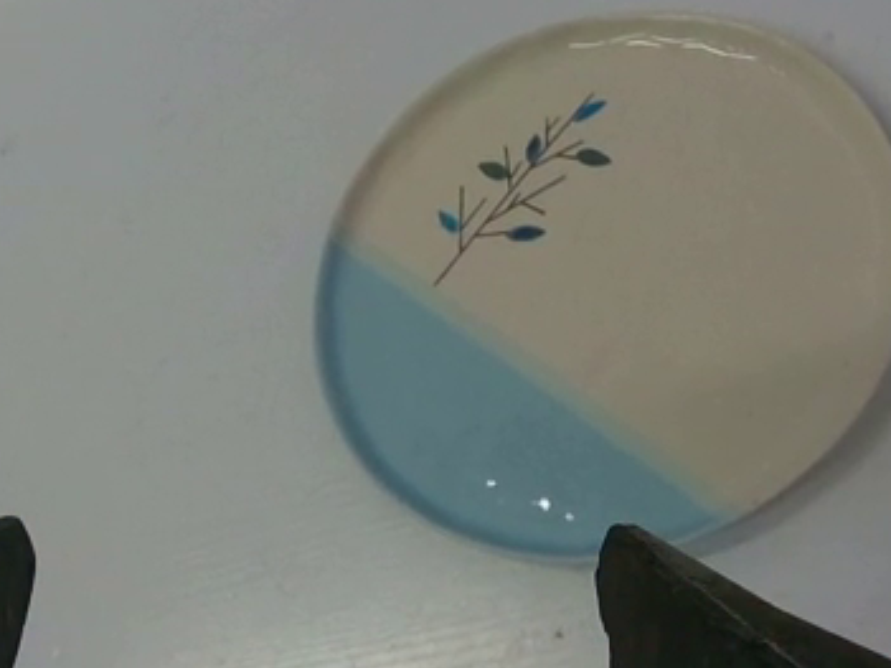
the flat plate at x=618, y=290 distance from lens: 34.8 cm
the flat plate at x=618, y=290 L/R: right
